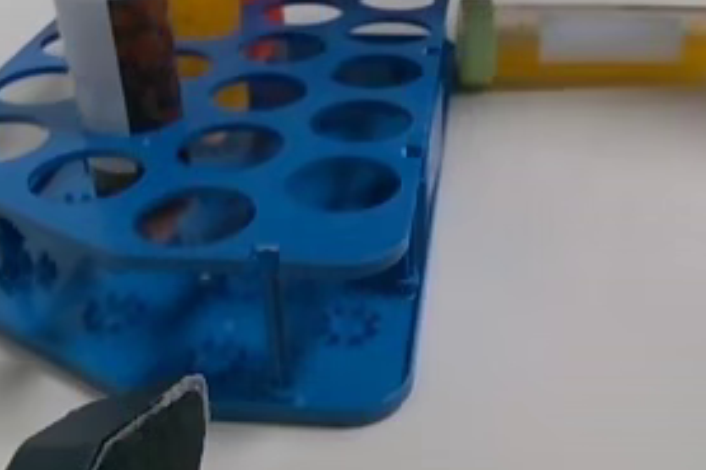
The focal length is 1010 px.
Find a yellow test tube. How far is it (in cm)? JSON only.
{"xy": [511, 41], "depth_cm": 39.2}
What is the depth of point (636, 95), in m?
0.402
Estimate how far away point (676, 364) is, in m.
0.260
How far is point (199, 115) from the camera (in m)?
0.273
